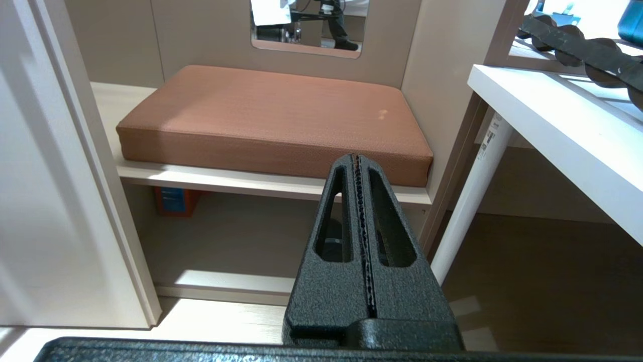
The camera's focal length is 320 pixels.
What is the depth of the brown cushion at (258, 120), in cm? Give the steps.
Real size ≈ 65.3 cm
Opposite edges: (133, 109), (423, 136)
Size in pixels = √((423 - 133)² + (136 - 109)²) = 291 px
Distance = focal length · real size / size in pixels = 320 · 65.3 / 291 = 71.8 cm
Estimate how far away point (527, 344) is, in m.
0.905
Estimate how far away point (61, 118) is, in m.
0.505
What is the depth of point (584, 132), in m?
0.335
